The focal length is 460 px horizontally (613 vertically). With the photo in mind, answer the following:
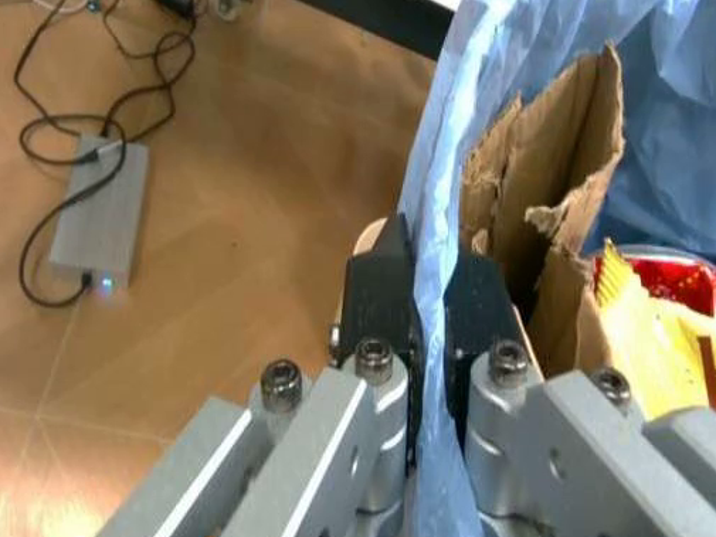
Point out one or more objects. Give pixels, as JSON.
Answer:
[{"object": "red wrapper", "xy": [671, 281]}]

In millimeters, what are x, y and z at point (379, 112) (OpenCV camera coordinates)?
(66, -363, 1411)

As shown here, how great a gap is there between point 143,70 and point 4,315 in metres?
0.555

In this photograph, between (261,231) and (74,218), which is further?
(261,231)

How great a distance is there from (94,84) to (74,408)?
60.6 centimetres

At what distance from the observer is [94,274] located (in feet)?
3.006

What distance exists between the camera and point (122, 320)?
0.927 meters

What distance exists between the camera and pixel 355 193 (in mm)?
1251

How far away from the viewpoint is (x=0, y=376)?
0.827 meters

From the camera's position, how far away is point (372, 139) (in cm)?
135.5

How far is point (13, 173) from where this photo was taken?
0.972m

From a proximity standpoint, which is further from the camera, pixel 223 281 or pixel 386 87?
pixel 386 87

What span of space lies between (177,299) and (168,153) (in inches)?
11.69

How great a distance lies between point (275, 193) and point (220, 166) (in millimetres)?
143

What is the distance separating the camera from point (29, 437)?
806 millimetres

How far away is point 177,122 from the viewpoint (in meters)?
1.153

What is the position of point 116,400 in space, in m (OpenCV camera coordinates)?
(-0.446, 0.182, 0.872)
